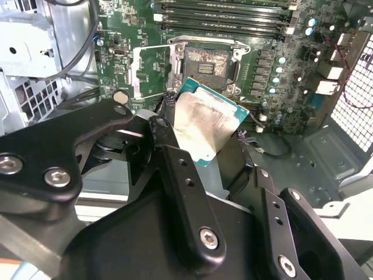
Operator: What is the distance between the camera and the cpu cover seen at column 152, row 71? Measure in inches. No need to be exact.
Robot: 12
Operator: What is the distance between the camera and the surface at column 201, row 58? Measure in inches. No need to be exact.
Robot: 11
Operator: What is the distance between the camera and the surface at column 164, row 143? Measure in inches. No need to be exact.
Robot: 4
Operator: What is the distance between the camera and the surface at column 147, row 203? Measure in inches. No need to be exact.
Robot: 3
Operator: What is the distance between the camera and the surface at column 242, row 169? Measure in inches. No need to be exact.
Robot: 5
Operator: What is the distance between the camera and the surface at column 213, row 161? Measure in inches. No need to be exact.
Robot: 12
